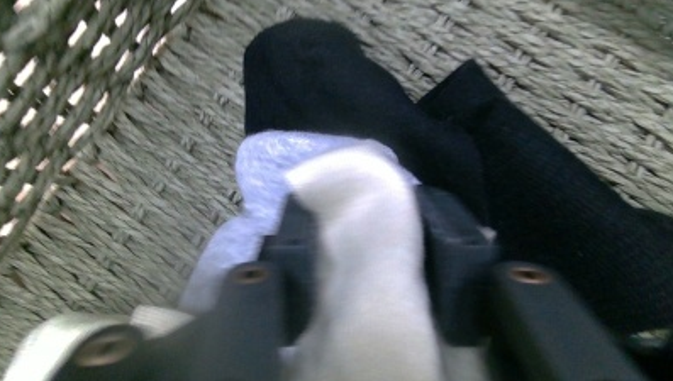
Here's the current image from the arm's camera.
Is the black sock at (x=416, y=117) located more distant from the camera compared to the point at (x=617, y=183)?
nope
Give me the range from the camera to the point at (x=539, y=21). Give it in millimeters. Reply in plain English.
From the lens, the point at (x=539, y=21) is about 127 mm away.
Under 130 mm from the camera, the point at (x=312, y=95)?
yep
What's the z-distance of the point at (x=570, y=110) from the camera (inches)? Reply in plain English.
From the lens, the point at (x=570, y=110) is about 5.0 in away.
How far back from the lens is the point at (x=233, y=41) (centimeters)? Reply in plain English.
The range from the camera to the point at (x=233, y=41) is 13.4 cm.
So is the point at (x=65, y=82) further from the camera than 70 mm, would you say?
yep
